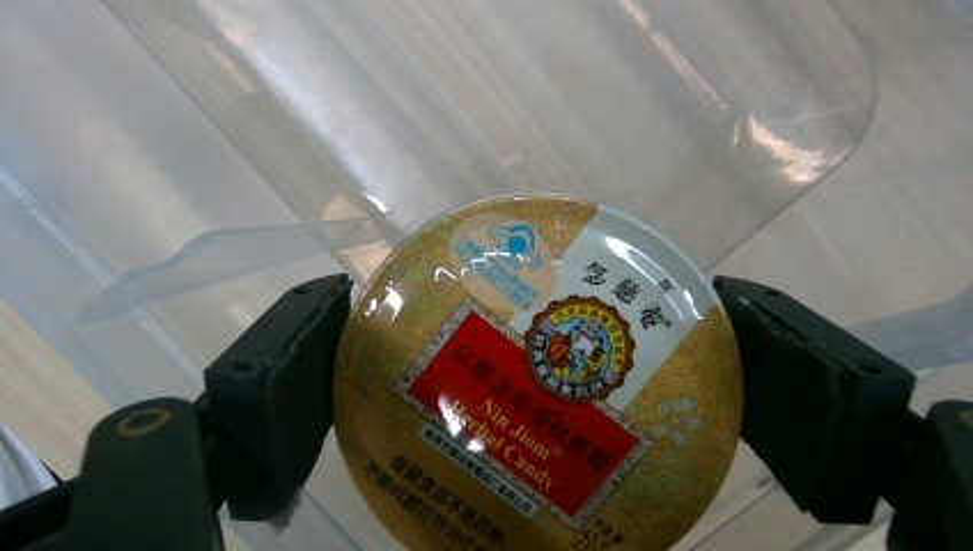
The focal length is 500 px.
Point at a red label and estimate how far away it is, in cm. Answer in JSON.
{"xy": [549, 437], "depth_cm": 7.2}
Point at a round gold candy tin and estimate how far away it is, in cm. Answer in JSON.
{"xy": [538, 382], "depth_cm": 7.1}
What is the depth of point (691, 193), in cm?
16.7
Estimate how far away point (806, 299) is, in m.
0.170
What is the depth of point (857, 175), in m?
0.164
